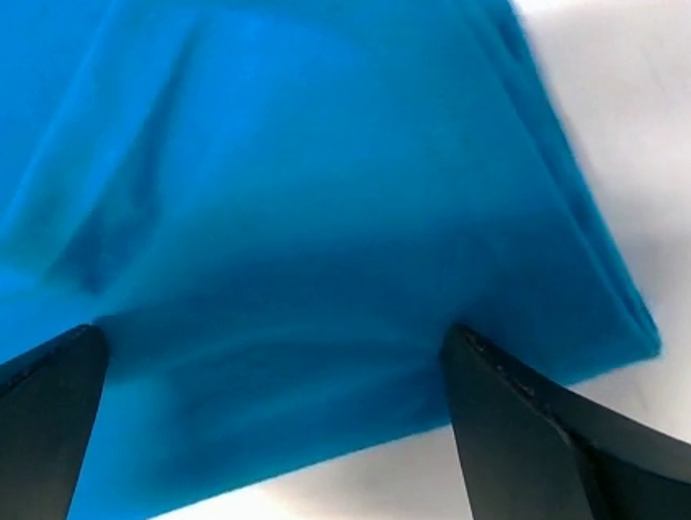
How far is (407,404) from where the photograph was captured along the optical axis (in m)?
0.159

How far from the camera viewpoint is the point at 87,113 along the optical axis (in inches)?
5.32

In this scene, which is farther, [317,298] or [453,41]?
[317,298]

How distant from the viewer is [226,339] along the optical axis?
15.2 centimetres

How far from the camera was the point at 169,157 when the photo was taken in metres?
0.136

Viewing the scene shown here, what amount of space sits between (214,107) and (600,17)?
0.076 m

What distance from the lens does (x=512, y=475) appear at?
0.107m

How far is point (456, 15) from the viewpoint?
123 mm

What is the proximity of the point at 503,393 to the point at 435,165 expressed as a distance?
0.048 meters

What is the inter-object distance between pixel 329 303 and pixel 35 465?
69mm

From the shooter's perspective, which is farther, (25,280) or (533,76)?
(25,280)

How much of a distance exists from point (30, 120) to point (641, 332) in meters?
0.144

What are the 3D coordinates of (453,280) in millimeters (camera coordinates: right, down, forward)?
(24, 5, 143)

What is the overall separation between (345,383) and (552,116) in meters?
0.076

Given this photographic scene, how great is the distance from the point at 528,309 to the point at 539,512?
0.058 metres

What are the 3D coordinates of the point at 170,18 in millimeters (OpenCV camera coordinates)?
(-35, -49, 128)

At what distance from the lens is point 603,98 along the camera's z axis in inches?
5.02

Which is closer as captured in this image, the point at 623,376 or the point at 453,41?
the point at 453,41

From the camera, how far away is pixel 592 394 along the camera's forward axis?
0.153 m

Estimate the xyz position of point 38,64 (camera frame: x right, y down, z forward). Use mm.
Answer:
(-67, -43, 136)

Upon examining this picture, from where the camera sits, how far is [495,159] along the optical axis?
0.432 ft
